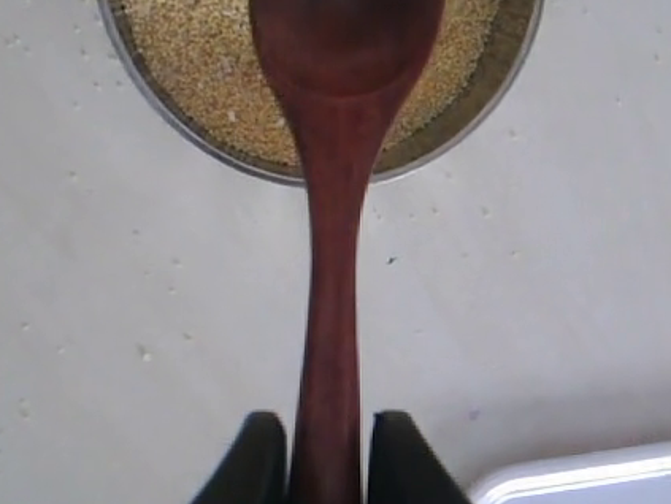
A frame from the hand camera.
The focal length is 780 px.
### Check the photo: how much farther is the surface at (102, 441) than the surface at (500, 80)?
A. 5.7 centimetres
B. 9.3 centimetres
A.

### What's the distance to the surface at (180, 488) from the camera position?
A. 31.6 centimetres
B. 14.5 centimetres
A.

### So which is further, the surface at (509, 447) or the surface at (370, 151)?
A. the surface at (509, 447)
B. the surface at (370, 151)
A.

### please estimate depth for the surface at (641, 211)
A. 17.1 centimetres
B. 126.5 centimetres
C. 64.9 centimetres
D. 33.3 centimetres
D.

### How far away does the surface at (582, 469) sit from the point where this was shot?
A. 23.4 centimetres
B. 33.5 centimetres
B.

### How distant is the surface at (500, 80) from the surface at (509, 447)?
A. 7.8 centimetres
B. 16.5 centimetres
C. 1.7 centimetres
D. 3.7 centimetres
B.

